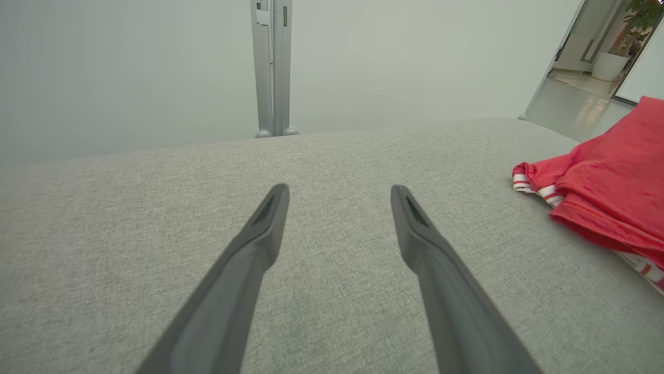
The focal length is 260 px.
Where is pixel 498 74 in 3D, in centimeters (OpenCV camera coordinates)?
(54.7, -34.3, 82.1)

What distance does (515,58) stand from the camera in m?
0.812

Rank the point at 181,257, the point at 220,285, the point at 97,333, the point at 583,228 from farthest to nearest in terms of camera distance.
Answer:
the point at 583,228, the point at 181,257, the point at 97,333, the point at 220,285

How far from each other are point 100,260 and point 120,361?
7.0 cm

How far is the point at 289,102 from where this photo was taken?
60.9 centimetres

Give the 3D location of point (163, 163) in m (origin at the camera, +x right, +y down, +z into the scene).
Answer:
(-0.172, -0.015, 0.253)

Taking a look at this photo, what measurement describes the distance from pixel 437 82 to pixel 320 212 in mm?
697

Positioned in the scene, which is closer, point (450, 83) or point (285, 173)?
point (285, 173)

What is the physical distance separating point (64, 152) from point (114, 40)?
0.821 feet

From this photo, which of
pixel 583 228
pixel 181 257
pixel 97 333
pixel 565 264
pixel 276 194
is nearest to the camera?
pixel 276 194

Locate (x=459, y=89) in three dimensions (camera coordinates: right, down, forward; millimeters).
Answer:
(402, -280, 796)

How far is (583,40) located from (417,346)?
4.751 metres

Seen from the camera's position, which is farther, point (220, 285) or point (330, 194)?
point (330, 194)

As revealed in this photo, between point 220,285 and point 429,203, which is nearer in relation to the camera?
point 220,285

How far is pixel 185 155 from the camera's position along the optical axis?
0.896 ft

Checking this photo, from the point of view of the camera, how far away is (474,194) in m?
0.252

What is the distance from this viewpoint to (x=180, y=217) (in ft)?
0.617

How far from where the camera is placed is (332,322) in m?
0.138

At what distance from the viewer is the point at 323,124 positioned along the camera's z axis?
680 mm

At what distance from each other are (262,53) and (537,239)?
1.800 feet

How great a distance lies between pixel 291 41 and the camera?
535mm

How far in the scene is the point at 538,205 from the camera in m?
0.251
